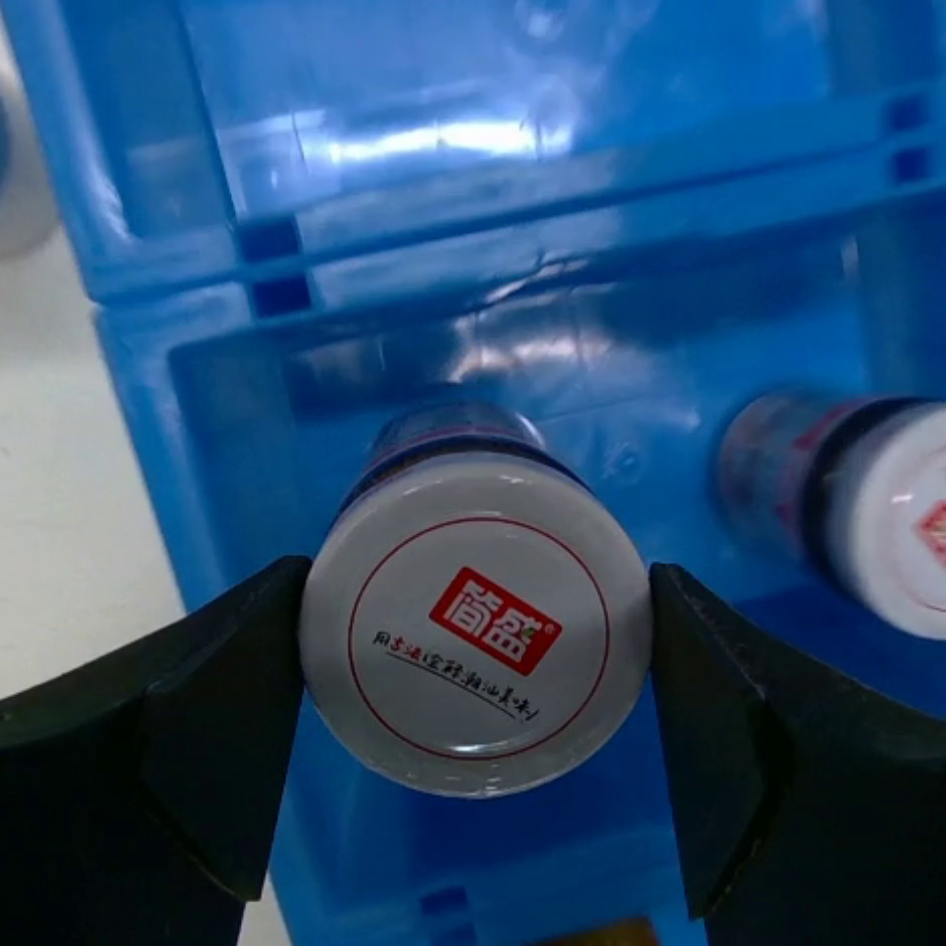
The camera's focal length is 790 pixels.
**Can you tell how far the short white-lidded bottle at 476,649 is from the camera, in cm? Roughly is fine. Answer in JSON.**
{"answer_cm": 13}

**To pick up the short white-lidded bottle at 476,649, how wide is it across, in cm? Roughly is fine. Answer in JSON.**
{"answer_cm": 6}

